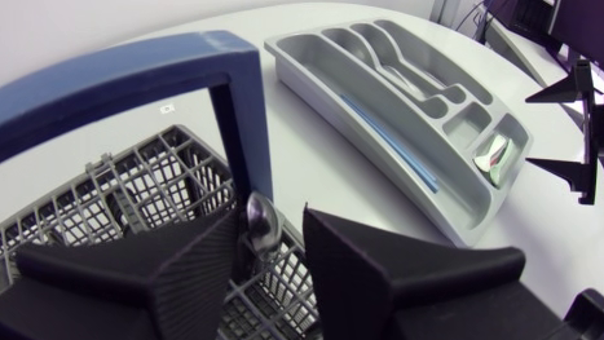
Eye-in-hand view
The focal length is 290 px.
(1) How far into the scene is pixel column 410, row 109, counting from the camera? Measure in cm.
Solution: 32.9 cm
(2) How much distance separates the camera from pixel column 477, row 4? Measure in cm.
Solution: 99.3 cm
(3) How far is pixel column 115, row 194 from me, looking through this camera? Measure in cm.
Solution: 13.4 cm
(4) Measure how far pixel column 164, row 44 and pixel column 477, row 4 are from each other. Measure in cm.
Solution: 143.5 cm
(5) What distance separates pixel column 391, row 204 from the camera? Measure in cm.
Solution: 29.8 cm
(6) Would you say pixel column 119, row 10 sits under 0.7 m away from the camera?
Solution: yes
